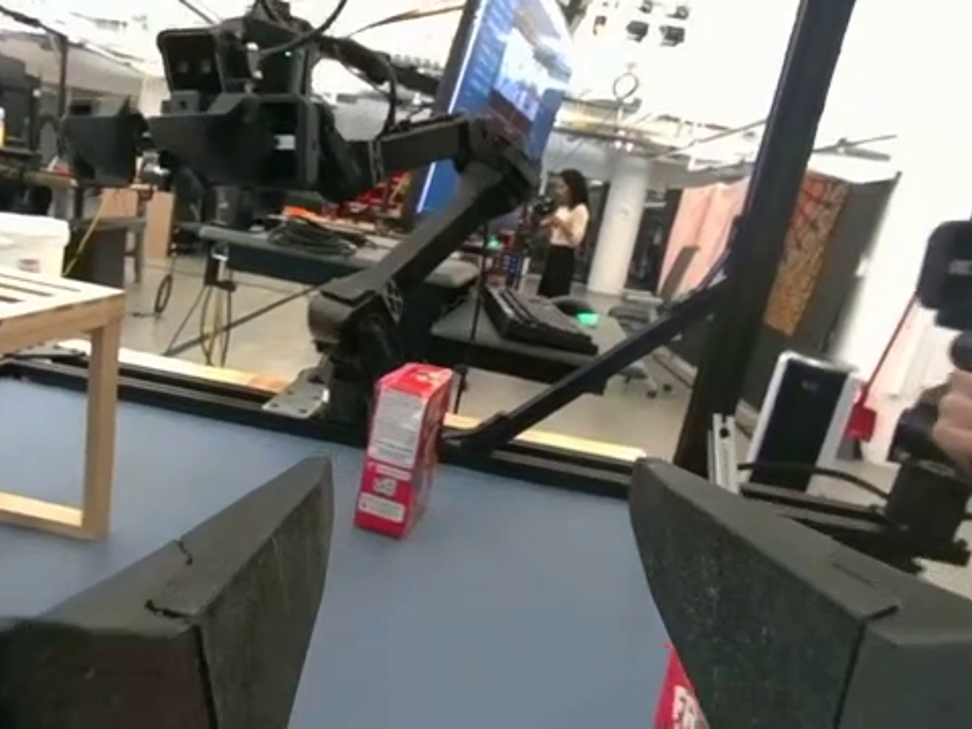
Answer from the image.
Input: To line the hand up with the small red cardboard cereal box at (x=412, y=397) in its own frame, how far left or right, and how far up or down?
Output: Left: 2.1 centimeters, then down: 12.8 centimeters
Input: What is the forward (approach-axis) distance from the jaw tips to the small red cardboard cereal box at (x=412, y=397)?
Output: 35.0 centimeters
